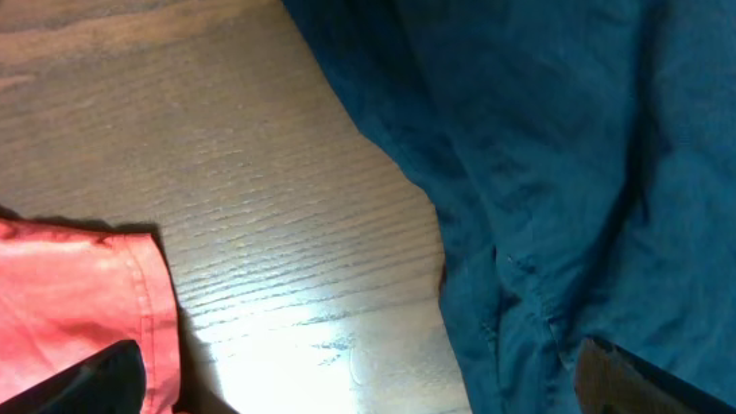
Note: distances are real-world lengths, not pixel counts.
Length of the straight line joining the point at (247, 290) and the point at (289, 138)? Tell me briefly.
Around 8.5 centimeters.
How much distance separates the camera from the point at (162, 130)? Answer in a sentence.
I'd say 22.0 centimeters.
distance camera the point at (380, 374)
Tell me briefly.
About 24.6 centimeters.
how far between the point at (210, 306) and the point at (670, 313)
Tell me briefly.
About 23.0 centimeters apart.
How far do you reckon the point at (162, 130) is from the point at (380, 374)? Answer in a sentence.
I'd say 17.6 centimeters.
